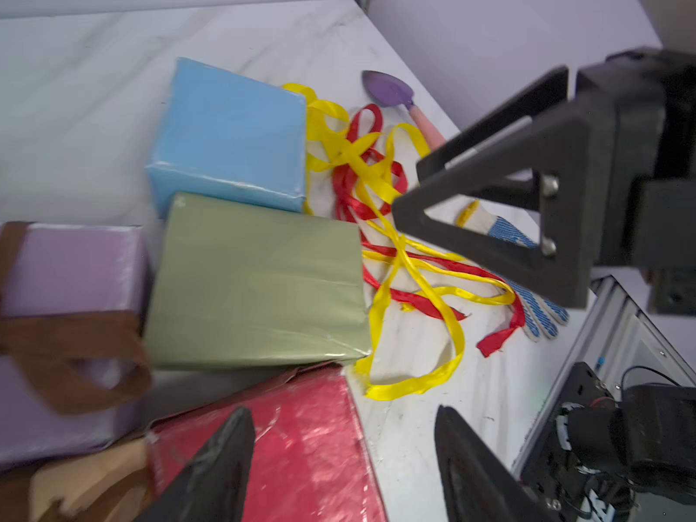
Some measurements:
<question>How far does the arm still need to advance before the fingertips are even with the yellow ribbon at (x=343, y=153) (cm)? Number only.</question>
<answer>35.5</answer>
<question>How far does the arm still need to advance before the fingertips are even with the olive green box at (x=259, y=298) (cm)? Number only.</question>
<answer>13.8</answer>
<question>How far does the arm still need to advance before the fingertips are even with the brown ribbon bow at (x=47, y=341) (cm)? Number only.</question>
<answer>6.8</answer>
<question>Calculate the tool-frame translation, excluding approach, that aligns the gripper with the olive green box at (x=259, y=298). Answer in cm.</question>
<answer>left 7.4 / down 4.9</answer>
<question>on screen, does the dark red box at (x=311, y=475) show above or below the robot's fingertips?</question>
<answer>below</answer>
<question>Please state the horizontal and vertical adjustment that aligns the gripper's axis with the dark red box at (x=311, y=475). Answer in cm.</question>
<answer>left 2.6 / down 12.3</answer>
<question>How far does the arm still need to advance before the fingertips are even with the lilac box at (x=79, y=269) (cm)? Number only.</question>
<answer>10.7</answer>
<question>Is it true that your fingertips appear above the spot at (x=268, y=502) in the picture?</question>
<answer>yes</answer>
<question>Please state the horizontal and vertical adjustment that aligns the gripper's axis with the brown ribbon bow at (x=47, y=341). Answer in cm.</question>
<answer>left 17.4 / down 2.9</answer>
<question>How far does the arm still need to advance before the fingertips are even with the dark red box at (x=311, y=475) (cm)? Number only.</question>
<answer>5.1</answer>
